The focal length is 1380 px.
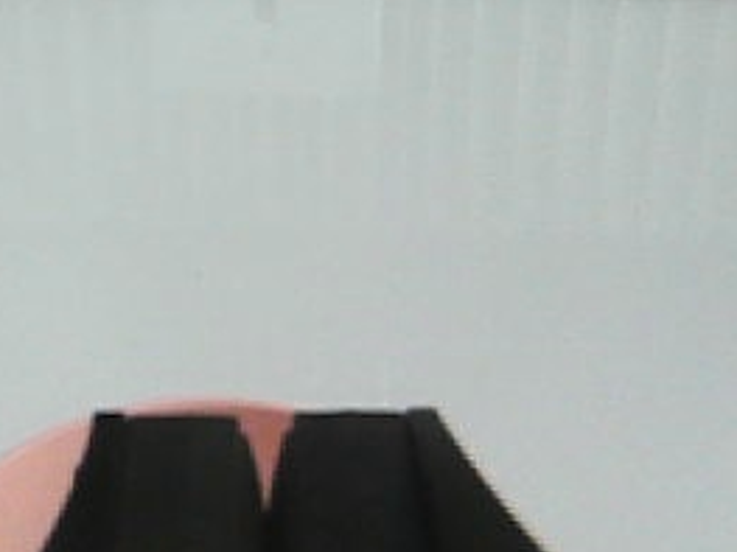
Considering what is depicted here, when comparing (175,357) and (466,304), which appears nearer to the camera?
(175,357)

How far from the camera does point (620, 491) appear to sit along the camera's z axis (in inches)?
18.12

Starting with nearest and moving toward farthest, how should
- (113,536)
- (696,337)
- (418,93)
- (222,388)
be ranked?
1. (113,536)
2. (222,388)
3. (696,337)
4. (418,93)

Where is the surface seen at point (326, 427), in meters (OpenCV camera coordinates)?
(-0.003, 0.012, 0.114)

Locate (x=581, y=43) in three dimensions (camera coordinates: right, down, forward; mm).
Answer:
(127, -140, 833)

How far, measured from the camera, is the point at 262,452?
1.225ft

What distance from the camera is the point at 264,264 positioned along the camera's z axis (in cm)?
58.3

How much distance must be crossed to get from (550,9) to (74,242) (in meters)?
0.41

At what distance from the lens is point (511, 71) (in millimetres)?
788

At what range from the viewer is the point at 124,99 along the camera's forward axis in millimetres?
732

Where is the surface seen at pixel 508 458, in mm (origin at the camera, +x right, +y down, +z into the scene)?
(46, 60, 472)

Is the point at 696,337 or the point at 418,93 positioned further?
the point at 418,93

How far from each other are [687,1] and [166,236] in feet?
1.50

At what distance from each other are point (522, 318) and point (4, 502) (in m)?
0.25

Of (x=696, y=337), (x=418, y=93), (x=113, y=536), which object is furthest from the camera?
(x=418, y=93)

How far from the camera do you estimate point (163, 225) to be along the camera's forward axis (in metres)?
0.61

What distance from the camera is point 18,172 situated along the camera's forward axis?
652mm

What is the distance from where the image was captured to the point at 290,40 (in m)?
0.82

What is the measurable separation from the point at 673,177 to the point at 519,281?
13.4cm

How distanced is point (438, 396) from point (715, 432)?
0.308 feet

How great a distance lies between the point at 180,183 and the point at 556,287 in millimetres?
185

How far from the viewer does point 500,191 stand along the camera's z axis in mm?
648
